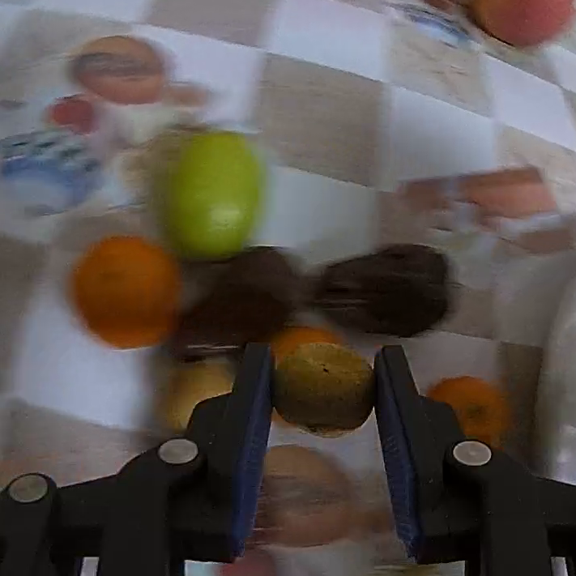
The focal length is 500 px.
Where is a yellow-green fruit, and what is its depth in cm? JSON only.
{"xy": [324, 388], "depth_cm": 10.9}
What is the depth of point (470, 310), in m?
0.22
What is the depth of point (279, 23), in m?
0.25
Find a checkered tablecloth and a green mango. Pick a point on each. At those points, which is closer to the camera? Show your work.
Checkered tablecloth: pixel (228, 21), depth ~ 24.4 cm
Green mango: pixel (212, 193), depth ~ 17.1 cm
Compare the depths: 17.1 < 24.4
Closer: green mango
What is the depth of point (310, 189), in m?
0.22
